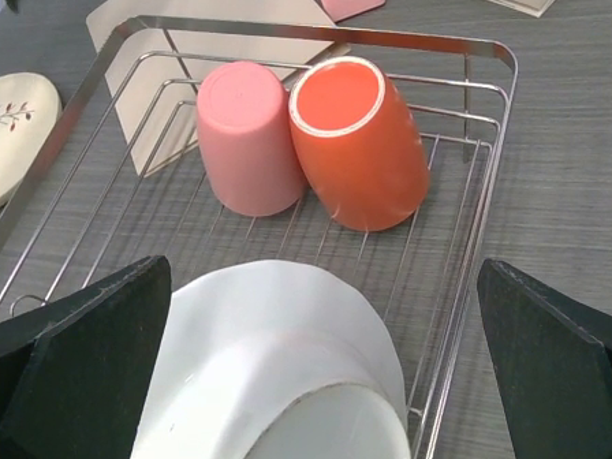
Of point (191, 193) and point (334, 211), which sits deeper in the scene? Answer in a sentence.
Point (191, 193) is the farther one.
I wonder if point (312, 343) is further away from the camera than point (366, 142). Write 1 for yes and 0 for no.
0
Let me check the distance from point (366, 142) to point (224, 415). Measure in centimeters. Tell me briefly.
17.1 centimeters
